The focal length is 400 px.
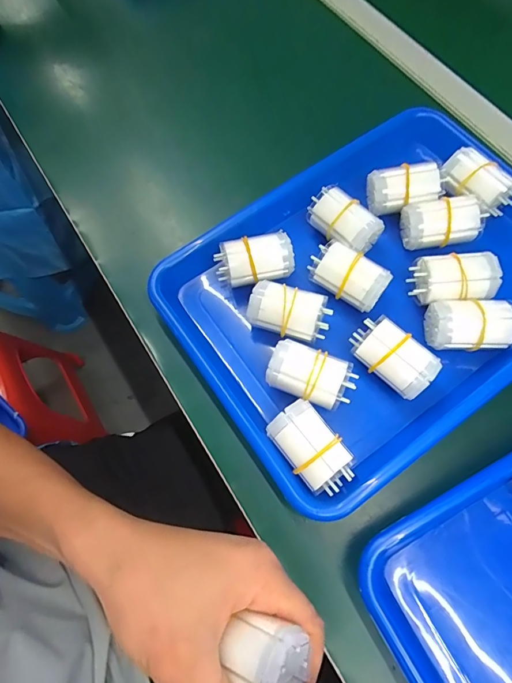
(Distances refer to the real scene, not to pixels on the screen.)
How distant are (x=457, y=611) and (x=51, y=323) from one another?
114.5cm

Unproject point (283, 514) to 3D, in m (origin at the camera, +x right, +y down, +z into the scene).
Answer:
(0.021, 0.128, 0.294)

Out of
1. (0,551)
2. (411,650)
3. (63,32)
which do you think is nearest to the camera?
(411,650)

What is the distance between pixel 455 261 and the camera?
31.2 centimetres

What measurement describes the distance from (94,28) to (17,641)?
27.69 inches

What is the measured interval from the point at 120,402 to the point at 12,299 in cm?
39.3

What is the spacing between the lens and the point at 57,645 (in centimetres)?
30.5

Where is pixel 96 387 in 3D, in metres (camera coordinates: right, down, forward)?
(-0.448, 0.131, 1.113)

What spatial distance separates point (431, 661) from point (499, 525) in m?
0.10

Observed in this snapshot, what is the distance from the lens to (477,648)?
258 mm

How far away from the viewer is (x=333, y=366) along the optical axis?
28.9 centimetres

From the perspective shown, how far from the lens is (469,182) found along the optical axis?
0.35 metres

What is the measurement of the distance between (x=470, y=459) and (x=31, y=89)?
68.2 centimetres

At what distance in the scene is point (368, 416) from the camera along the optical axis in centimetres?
31.0

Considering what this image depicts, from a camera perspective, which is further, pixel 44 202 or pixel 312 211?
pixel 44 202

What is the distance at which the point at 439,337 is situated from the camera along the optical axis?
0.994ft

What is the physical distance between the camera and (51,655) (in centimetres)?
29.4

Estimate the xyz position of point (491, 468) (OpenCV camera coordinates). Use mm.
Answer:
(163, 88, 274)

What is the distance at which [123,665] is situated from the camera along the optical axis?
36.5 centimetres

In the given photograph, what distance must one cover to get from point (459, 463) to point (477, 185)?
0.24 metres

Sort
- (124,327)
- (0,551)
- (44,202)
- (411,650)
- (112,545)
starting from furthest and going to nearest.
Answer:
(124,327) → (44,202) → (0,551) → (411,650) → (112,545)

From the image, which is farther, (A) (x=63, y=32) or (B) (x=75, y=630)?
(A) (x=63, y=32)

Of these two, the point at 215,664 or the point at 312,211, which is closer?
the point at 215,664
